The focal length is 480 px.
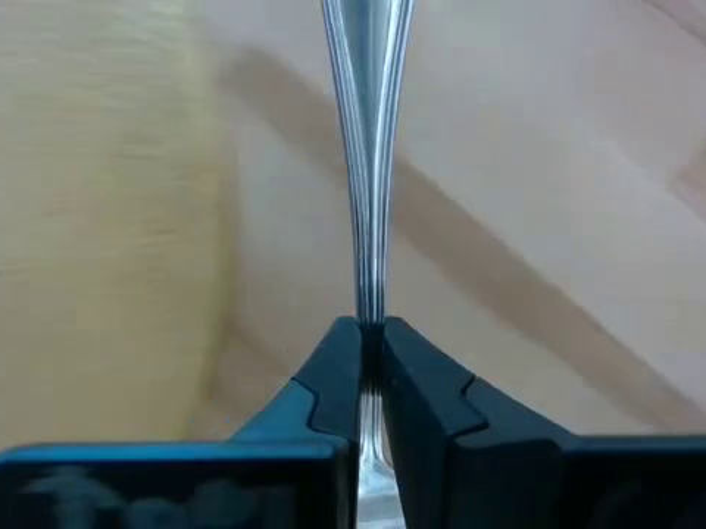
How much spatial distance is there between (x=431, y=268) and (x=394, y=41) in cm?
6.9

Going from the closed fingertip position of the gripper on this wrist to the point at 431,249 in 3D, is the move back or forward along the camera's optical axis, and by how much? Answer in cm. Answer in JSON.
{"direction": "forward", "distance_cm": 4.1}

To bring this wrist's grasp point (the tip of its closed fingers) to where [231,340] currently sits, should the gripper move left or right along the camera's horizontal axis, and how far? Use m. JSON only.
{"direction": "left", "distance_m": 0.044}

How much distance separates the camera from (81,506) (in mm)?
34

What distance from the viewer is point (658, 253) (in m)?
0.151

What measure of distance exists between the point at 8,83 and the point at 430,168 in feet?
0.446

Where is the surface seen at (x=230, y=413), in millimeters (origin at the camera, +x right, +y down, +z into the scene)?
(-39, 47, 150)

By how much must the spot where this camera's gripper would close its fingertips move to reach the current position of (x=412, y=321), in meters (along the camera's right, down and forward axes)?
(0.012, 0.000, 0.041)

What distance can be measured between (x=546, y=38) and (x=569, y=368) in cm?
10.1

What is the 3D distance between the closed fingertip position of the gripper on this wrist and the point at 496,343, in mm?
56

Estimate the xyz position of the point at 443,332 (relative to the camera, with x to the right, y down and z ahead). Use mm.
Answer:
(28, 21, 151)

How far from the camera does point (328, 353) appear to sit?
0.280 feet

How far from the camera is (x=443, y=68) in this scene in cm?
14.8

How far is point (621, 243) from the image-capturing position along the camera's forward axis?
150 millimetres

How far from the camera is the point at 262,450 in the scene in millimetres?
35

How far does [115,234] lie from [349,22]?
0.097 metres

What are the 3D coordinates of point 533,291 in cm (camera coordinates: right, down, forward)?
(5.5, 0.8, 15.1)

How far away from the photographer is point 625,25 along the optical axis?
0.148 metres

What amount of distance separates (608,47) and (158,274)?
0.509 feet

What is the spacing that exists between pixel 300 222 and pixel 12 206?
93mm

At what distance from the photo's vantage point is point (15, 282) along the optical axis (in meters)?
0.150

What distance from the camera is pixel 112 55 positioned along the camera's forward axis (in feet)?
0.477
